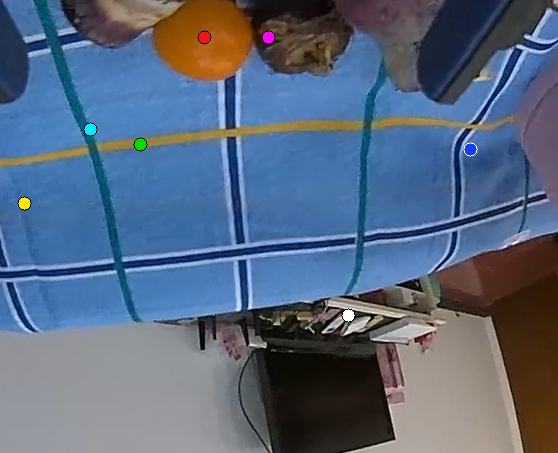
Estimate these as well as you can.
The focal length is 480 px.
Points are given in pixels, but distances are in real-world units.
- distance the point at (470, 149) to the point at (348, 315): 160.8 cm.
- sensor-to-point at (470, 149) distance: 31.0 cm.
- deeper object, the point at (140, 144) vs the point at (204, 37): The point at (140, 144).
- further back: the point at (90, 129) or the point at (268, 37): The point at (90, 129).
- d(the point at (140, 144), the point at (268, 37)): 10.6 cm.
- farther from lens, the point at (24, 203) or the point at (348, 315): The point at (348, 315).
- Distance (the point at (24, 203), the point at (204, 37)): 16.4 cm.
